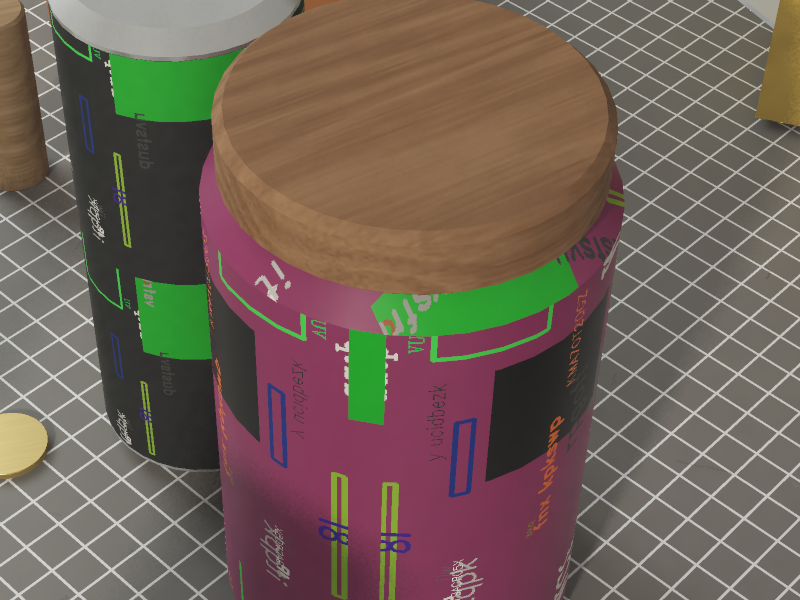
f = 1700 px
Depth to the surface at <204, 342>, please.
390 millimeters

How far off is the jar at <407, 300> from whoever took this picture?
296 millimeters

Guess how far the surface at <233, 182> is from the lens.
300 millimeters

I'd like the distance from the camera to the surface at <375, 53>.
322 millimeters

